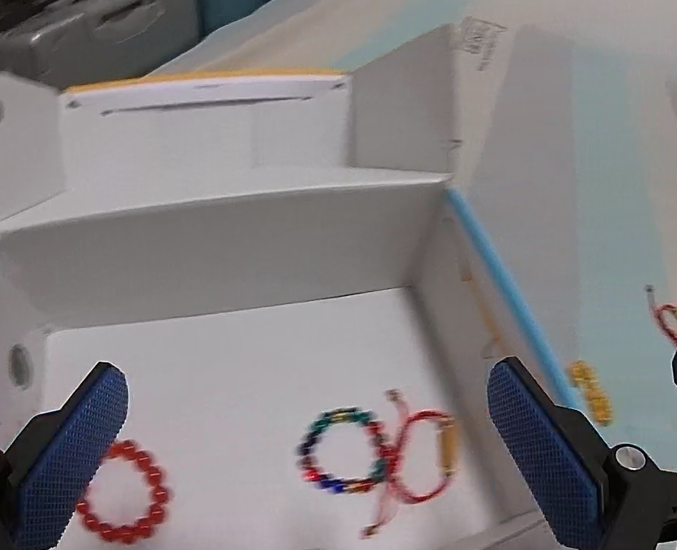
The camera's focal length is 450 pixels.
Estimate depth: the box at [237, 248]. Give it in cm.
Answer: ~31.3 cm
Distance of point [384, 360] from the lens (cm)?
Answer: ~35.4 cm
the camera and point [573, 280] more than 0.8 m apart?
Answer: no
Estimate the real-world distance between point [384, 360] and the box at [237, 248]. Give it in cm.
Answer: ~14.4 cm
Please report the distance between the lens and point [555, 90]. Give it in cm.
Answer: ~79.1 cm
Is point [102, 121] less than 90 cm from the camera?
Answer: yes
